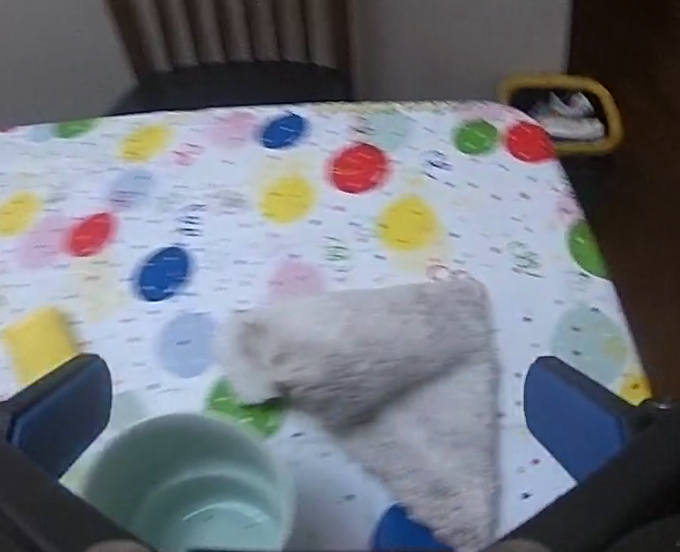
Depth comparison between the spot at pixel (493, 326) and the spot at pixel (422, 26): which is farther?
Answer: spot at pixel (422, 26)
Pick the nearer of the spot at pixel (520, 398) and the spot at pixel (674, 25).
Answer: spot at pixel (520, 398)
distance camera the spot at pixel (527, 189)
[cm] No need to be exact.
Answer: 44
Any idea how far the spot at pixel (674, 25) is from the spot at pixel (520, 398) in cm? No need to be exact.
Answer: 208
